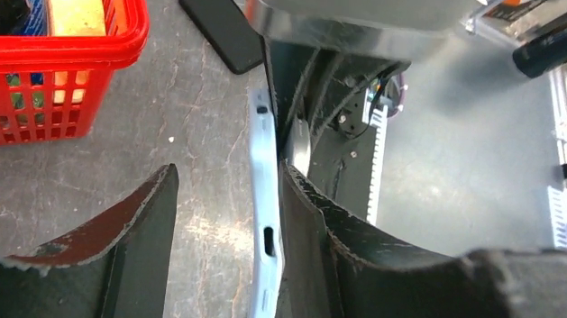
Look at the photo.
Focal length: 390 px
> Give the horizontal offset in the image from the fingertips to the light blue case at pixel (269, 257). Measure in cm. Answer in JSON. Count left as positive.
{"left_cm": -2.0}
